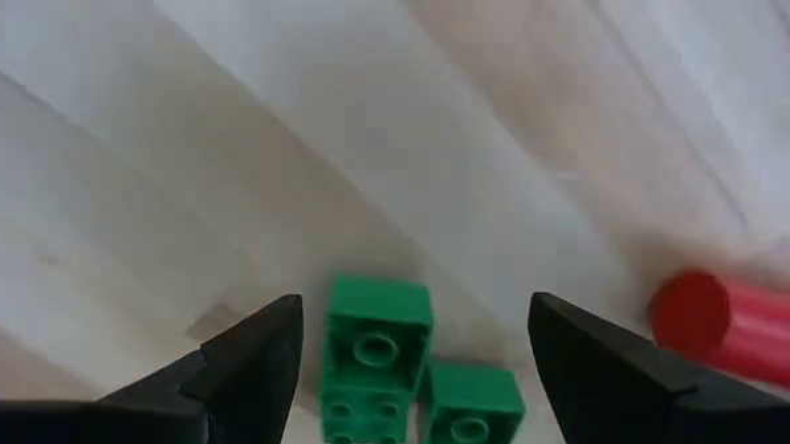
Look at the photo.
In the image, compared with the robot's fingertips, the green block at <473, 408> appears lower.
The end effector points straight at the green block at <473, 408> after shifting 1.0 inches right and 1.9 inches down.
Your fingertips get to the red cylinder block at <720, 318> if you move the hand 3.7 inches right, 0.4 inches down and 0.6 inches forward.
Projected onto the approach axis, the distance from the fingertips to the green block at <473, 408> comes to 0.8 inches.
